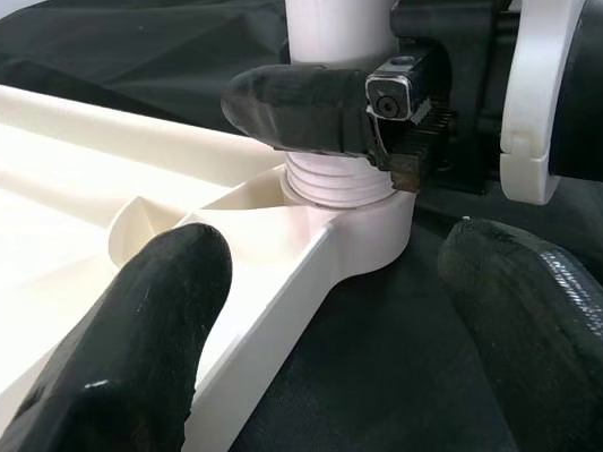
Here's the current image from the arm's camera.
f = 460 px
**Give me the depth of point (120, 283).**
It's 7.1cm away.

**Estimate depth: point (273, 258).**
16.2cm or so.

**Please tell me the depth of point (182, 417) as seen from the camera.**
It's roughly 7.2cm from the lens.

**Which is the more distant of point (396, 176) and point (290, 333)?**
I'd go with point (290, 333).

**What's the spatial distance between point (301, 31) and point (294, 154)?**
Looks like 4.0cm.

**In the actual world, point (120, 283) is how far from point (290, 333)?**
Close to 8.7cm.

